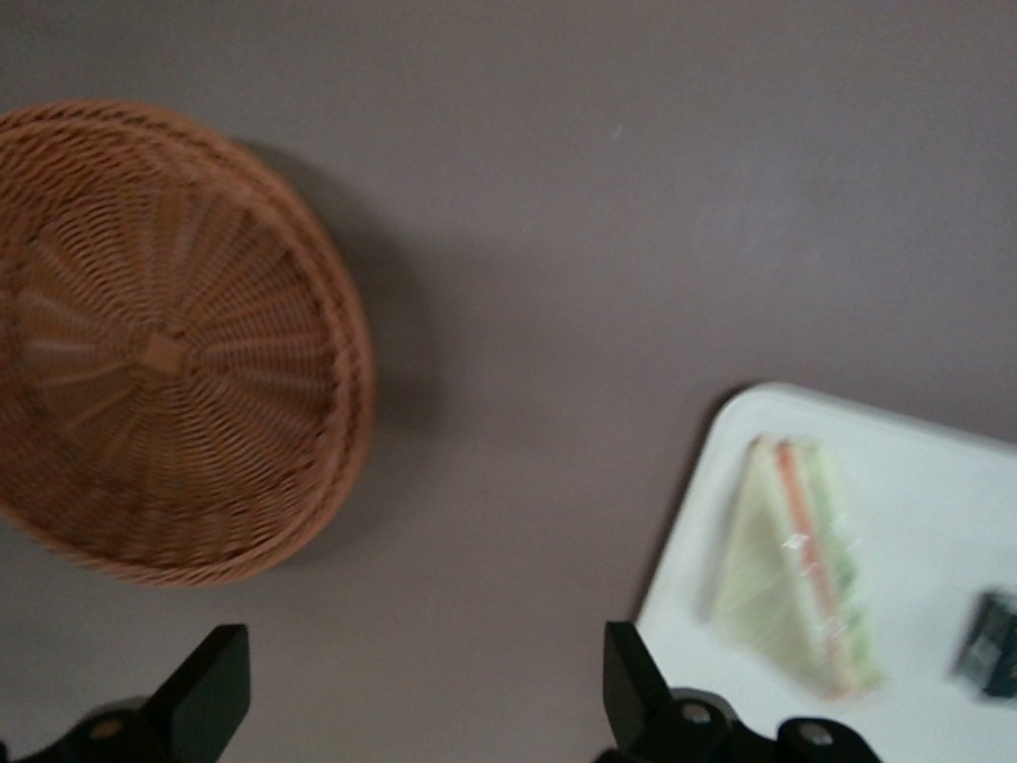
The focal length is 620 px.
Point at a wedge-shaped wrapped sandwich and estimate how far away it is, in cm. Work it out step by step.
Location: (795, 565)
Edge pixels: (714, 585), (853, 555)
Size in pixels = √((853 - 714)² + (585 - 555)²) = 142 px
Real size ≈ 9.6 cm
Depth = focal length · real size / size in pixels = 620 · 9.6 / 142 = 41.9 cm
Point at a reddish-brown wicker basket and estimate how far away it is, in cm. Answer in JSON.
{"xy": [159, 350], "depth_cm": 40.9}
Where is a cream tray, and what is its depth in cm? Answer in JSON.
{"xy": [924, 477], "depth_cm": 40.8}
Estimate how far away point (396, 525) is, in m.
0.44
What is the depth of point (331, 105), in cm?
37.3
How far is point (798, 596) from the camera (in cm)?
43.3
